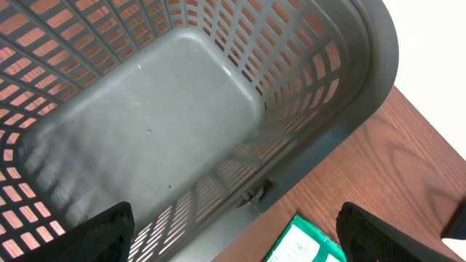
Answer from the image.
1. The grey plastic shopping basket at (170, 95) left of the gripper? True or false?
True
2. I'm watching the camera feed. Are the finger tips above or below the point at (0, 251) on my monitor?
Above
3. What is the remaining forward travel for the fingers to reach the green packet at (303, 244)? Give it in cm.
20.9 cm
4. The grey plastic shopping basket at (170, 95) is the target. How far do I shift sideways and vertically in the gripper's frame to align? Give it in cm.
11.2 cm to the left; 5.5 cm down
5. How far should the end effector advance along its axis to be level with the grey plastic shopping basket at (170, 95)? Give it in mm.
330 mm
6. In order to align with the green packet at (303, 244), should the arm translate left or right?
Right
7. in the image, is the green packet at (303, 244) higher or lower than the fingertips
Lower
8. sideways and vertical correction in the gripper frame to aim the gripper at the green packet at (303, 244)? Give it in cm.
11.9 cm to the right; 28.4 cm down
